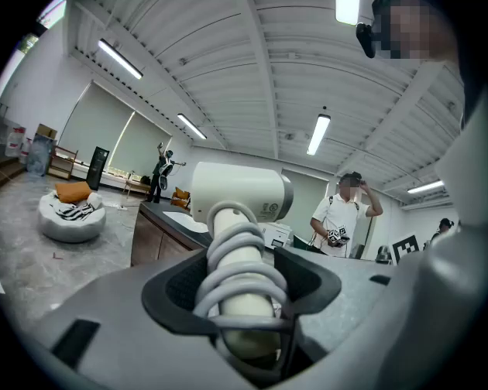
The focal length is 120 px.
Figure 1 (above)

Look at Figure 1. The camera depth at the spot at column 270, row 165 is 3.91m.
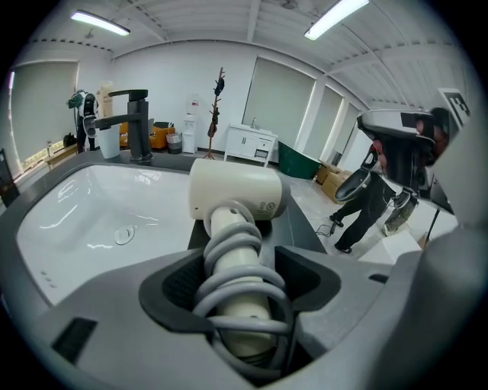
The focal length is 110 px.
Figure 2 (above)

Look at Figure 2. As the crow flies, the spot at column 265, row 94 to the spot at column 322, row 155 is 2.52m.
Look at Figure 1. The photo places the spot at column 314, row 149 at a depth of 2.20m.
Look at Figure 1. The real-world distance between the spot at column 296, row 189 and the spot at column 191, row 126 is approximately 3.73m.
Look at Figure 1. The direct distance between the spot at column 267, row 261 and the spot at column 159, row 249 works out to 2.29m.
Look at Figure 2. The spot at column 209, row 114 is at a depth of 2.35m.
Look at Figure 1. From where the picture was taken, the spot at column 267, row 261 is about 2.38m away.
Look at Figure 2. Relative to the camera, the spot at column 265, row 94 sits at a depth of 2.26m.
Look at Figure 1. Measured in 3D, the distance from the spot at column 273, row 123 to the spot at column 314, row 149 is 1.02m.
